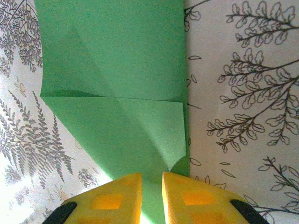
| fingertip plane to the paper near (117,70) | 21 mm. |
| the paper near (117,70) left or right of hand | Left. |
